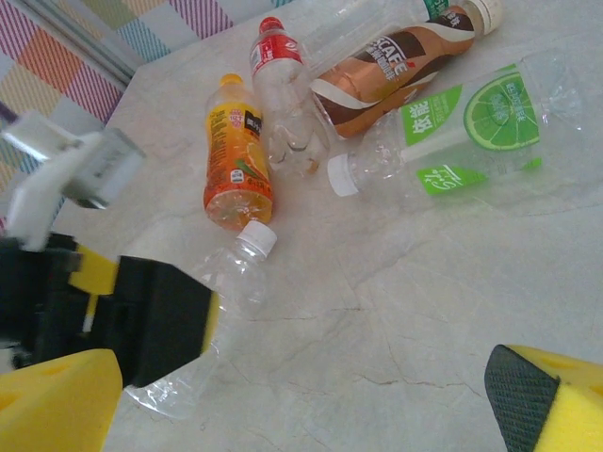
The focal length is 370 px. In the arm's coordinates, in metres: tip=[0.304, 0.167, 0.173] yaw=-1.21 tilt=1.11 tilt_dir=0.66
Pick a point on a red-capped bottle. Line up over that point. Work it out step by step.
Red-capped bottle: at (282, 104)
Going straight down, the gripper lands at: (447, 418)
Gap right in the picture ≈ -0.079 m
Gap up in the picture ≈ 0.260 m
Picture right, in the arm's axes = (cos(yaw), sin(yaw)) = (cos(-1.21), sin(-1.21)) = (0.353, -0.936)
Picture up, in the arm's axes = (-sin(yaw), cos(yaw)) = (0.936, 0.353)
Move = gap right × picture right + gap up × picture up = -0.079 × (0.353, -0.936) + 0.260 × (0.936, 0.353) = (0.215, 0.166) m
New position = tip + move = (0.304, 0.167) + (0.215, 0.166) = (0.519, 0.333) m
Distance to move = √(0.215² + 0.166²) = 0.272 m
Lined up before the move (within 0.02 m)? 0.272 ≥ 0.02, so no
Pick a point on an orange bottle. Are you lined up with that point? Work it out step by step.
Orange bottle: at (237, 169)
Going straight down, the gripper lands at: (447, 418)
Gap right in the picture ≈ -0.123 m
Gap up in the picture ≈ 0.198 m
Picture right, in the arm's axes = (cos(yaw), sin(yaw)) = (cos(-1.21), sin(-1.21)) = (0.353, -0.936)
Picture up, in the arm's axes = (-sin(yaw), cos(yaw)) = (0.936, 0.353)
Move = gap right × picture right + gap up × picture up = -0.123 × (0.353, -0.936) + 0.198 × (0.936, 0.353) = (0.142, 0.185) m
New position = tip + move = (0.304, 0.167) + (0.142, 0.185) = (0.446, 0.352) m
Distance to move = √(0.142² + 0.185²) = 0.233 m
Lined up (within 0.02 m)? 0.233 ≥ 0.02, so no
